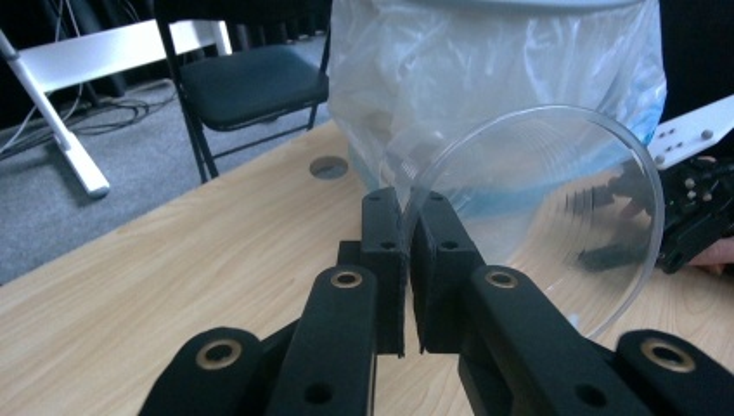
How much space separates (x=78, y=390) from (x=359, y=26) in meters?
0.331

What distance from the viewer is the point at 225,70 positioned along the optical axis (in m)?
1.054

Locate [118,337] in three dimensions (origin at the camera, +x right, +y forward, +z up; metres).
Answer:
(-0.209, 0.313, -0.108)

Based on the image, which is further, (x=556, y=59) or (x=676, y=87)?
(x=676, y=87)

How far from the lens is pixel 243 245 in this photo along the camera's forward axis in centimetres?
38.7

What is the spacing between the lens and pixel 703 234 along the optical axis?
0.992ft

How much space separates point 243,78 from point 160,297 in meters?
0.815

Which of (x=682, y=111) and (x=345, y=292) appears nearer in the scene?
(x=345, y=292)

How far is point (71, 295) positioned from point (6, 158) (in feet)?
5.386

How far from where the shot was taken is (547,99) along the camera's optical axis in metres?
0.195

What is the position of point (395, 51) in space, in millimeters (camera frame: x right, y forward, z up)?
(16, 210, 88)

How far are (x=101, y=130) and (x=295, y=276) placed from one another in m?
1.703

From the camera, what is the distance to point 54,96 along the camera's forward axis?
160.9 cm

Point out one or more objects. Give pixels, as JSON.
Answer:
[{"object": "clear plastic cup", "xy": [554, 215]}]

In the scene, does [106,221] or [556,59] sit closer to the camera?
[556,59]

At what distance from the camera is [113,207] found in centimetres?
128.2

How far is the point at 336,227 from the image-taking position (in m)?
0.404

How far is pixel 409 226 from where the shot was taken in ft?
0.331
